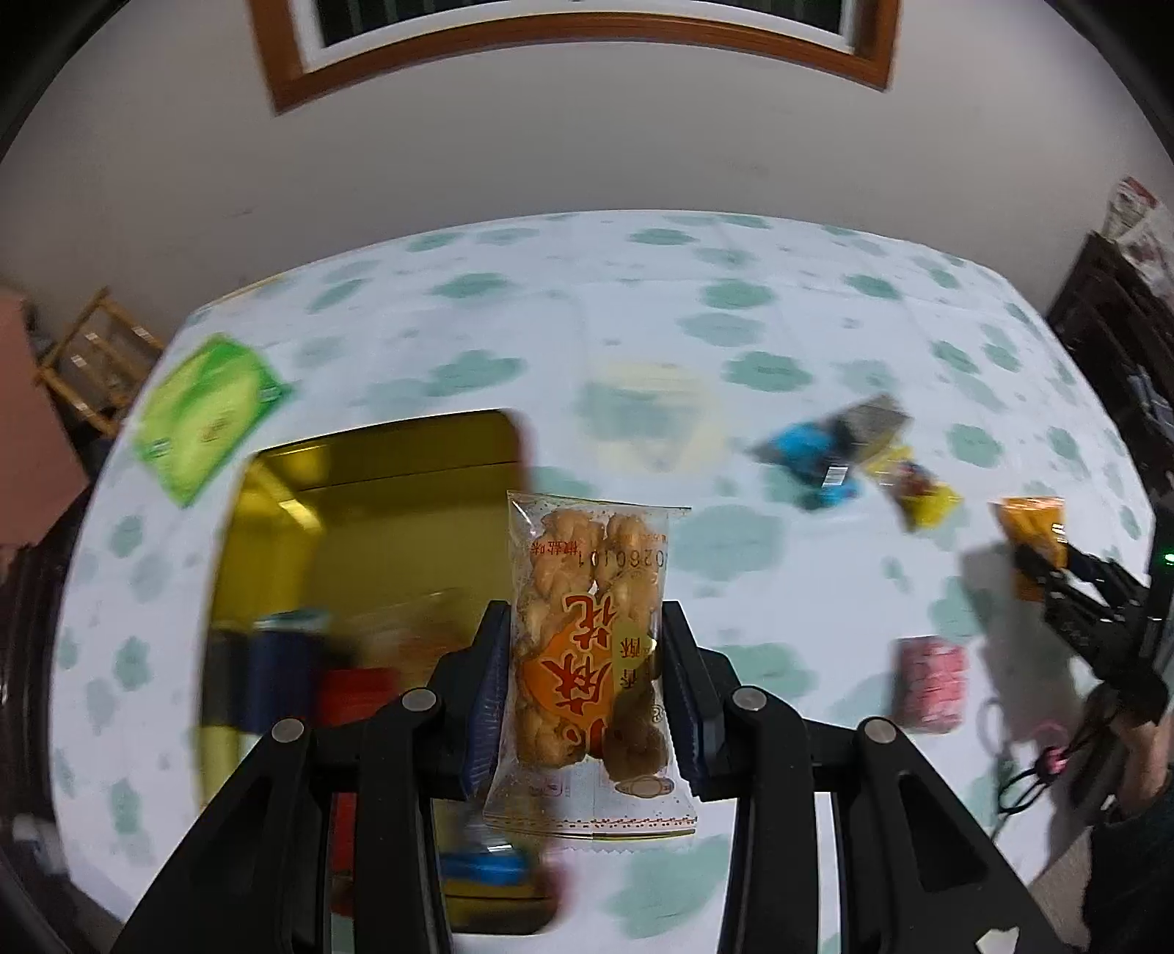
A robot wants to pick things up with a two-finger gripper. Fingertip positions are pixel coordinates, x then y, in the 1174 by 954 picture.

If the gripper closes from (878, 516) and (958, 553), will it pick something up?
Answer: No

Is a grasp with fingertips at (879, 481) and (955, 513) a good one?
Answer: Yes

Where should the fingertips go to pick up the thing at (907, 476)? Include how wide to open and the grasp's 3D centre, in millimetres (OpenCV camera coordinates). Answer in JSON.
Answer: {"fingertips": [[900, 537], [933, 473]], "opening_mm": 71, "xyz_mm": [216, 3, 235]}

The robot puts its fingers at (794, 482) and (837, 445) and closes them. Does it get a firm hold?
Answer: No

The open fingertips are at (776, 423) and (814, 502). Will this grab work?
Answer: No

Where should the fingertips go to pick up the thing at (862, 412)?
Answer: [[828, 416], [865, 491]]

